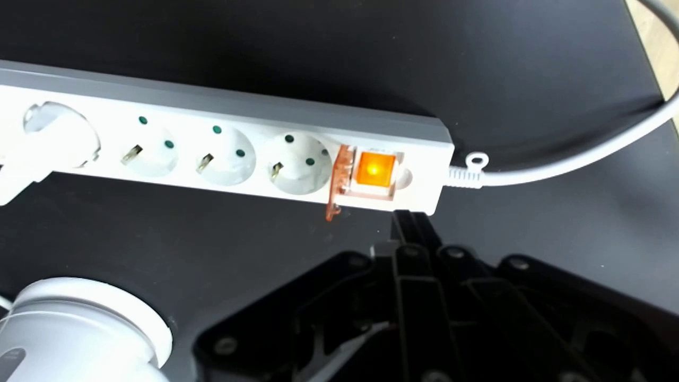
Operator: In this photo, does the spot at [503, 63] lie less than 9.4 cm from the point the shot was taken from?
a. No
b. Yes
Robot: a
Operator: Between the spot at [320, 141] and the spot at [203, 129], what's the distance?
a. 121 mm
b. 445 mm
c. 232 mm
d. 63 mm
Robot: d
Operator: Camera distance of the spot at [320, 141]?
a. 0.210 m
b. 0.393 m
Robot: a
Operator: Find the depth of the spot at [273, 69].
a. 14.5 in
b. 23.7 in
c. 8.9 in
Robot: c
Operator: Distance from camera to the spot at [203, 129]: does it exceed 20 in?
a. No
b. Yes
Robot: a
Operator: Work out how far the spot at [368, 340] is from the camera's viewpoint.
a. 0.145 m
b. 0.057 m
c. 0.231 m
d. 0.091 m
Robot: d
